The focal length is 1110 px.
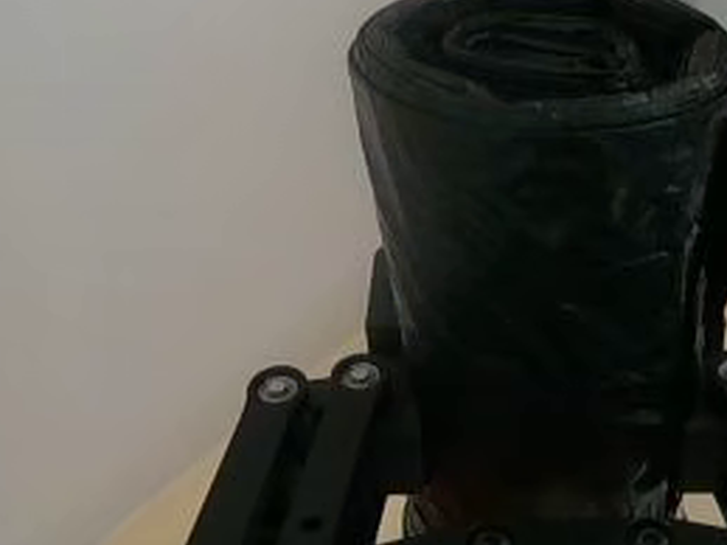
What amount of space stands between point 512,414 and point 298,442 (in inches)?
1.16

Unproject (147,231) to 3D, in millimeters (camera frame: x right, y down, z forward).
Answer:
(-84, -17, 453)

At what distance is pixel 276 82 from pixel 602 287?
362 mm

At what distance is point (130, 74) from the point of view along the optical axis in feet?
1.417

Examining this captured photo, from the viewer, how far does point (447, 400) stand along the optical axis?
0.159 m

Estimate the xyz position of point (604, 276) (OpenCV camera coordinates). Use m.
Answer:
(0.031, 0.001, 0.142)

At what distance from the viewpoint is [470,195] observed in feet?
0.463

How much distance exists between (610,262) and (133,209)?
1.080 ft

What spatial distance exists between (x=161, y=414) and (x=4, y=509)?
2.83 inches

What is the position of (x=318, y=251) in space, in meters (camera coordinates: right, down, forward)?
(-0.020, -0.011, 0.529)

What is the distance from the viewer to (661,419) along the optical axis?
152 millimetres

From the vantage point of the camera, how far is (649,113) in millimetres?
128

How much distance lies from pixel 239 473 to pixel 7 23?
0.930 ft

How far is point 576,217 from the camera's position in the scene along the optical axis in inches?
5.43

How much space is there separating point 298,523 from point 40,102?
29.7 centimetres

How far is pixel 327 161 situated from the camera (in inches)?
20.56

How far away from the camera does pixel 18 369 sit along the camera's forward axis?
423 mm

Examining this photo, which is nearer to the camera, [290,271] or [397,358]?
[397,358]

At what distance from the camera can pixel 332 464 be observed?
150mm
